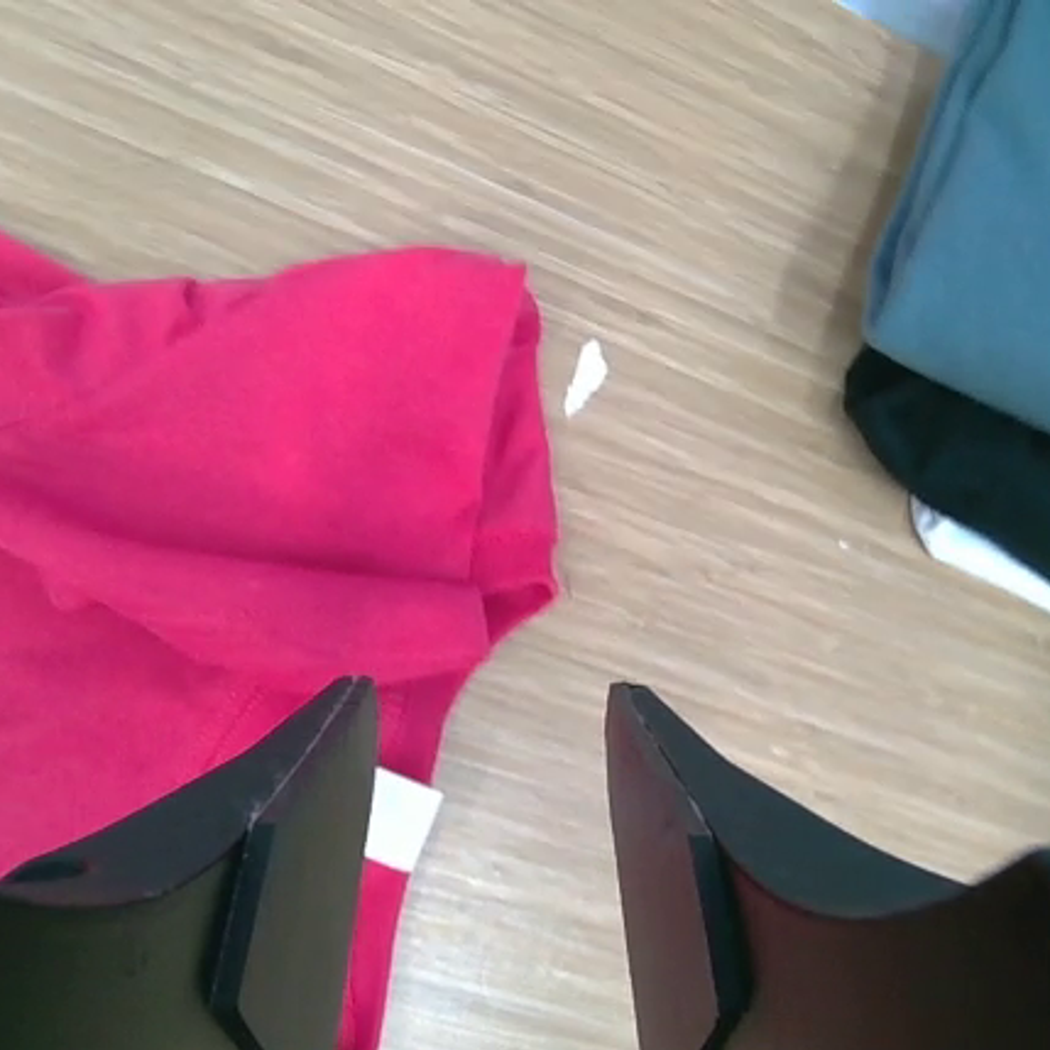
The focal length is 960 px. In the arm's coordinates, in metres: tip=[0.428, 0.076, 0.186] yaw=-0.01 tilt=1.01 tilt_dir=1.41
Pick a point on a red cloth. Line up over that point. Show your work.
Red cloth: at (55, 527)
Spot straight below the gripper: (375, 702)
Error right in the picture ≈ -0.098 m
Error up in the picture ≈ 0.051 m
Picture right, in the arm's axes = (cos(yaw), sin(yaw)) = (cos(-0.01), sin(-0.01)) = (1.000, -0.010)
Picture up, in the arm's axes = (-sin(yaw), cos(yaw)) = (0.010, 1.000)
Move = error right * picture right + error up * picture up = -0.098 * (1.000, -0.010) + 0.051 * (0.010, 1.000) = (-0.097, 0.052) m
Goal = tip + move = (0.428, 0.076) + (-0.097, 0.052) = (0.331, 0.128) m
Distance to move = sqrt((-0.097)^2 + 0.052^2) = 0.110 m
Already lined up (within 0.02 m)? 0.110 >= 0.02, so no
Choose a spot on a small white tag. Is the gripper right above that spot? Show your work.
Small white tag: at (405, 808)
Spot straight below the gripper: (375, 702)
Error right in the picture ≈ 0.007 m
Error up in the picture ≈ -0.031 m
Picture right, in the arm's axes = (cos(yaw), sin(yaw)) = (cos(-0.01), sin(-0.01)) = (1.000, -0.010)
Picture up, in the arm's axes = (-sin(yaw), cos(yaw)) = (0.010, 1.000)
Move = error right * picture right + error up * picture up = 0.007 * (1.000, -0.010) + (-0.031) * (0.010, 1.000) = (0.007, -0.031) m
Goal = tip + move = (0.428, 0.076) + (0.007, -0.031) = (0.435, 0.045) m
Distance to move = sqrt(0.007^2 + (-0.031)^2) = 0.032 m
Lined up (within 0.02 m)? 0.032 >= 0.02, so no
